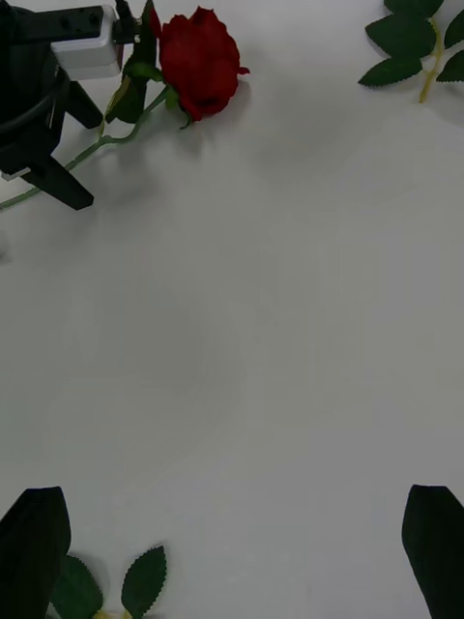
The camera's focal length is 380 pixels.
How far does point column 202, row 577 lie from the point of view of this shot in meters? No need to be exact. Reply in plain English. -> Roughly 0.26 m from the viewpoint.
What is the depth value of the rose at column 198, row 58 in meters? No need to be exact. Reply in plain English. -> It's roughly 0.29 m from the lens.
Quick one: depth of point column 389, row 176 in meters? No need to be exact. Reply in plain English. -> Point column 389, row 176 sits about 0.28 m away.
